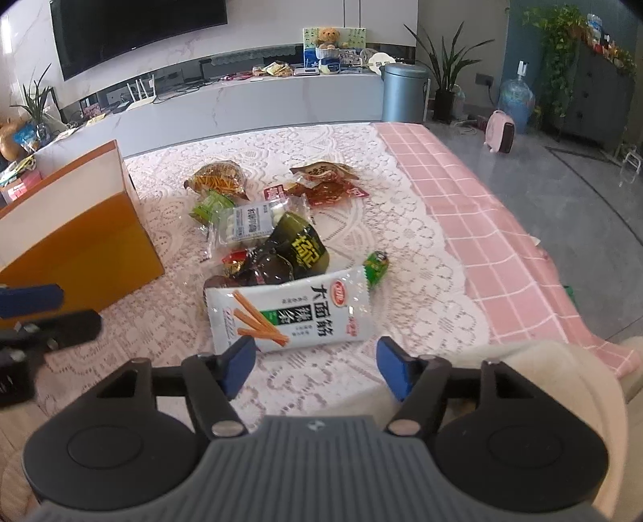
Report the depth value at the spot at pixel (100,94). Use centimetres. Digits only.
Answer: 142.6
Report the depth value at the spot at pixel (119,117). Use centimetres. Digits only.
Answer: 139.0
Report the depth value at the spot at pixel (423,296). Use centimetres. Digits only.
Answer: 28.9
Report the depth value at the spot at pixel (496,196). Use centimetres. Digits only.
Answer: 114.5
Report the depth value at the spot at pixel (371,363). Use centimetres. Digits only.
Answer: 24.4
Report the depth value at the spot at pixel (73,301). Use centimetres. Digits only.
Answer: 25.1
